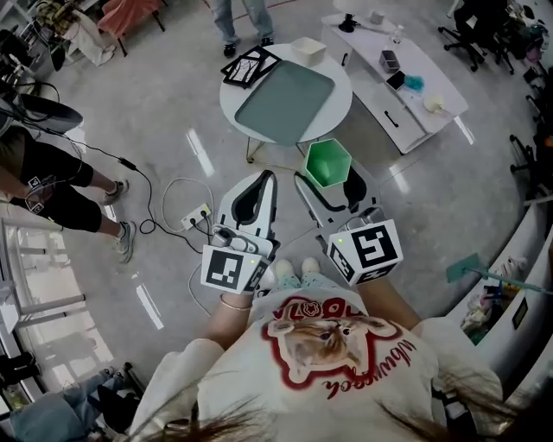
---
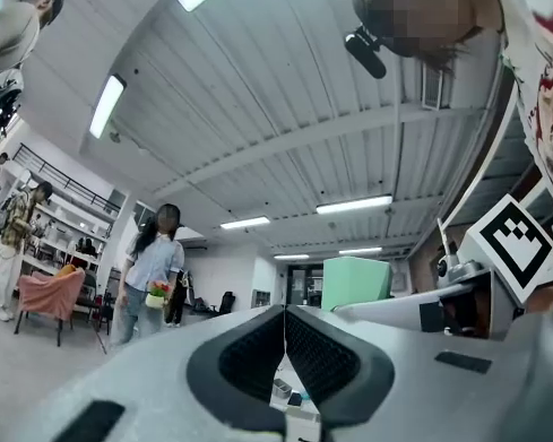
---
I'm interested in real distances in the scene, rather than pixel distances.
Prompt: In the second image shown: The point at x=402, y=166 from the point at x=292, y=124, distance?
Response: 1.96m

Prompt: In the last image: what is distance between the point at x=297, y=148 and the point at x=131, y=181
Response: 4.01m

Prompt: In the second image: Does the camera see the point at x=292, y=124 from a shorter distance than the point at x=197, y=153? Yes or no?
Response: yes

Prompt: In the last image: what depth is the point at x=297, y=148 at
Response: 2.43m

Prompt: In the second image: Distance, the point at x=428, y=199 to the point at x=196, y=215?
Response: 5.87m

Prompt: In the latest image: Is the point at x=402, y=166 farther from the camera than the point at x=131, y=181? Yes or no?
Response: no

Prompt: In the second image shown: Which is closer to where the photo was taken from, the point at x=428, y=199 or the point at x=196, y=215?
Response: the point at x=428, y=199

